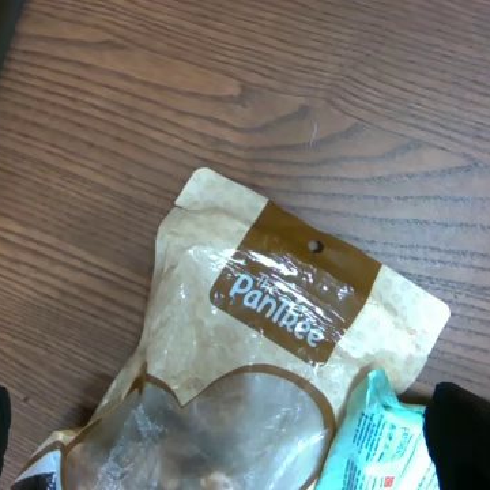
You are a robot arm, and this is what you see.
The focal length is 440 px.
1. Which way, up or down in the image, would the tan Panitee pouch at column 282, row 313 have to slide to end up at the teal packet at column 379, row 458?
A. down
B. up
A
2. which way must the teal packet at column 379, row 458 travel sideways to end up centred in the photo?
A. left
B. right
A
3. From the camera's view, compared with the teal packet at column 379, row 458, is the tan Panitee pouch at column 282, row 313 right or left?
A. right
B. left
B
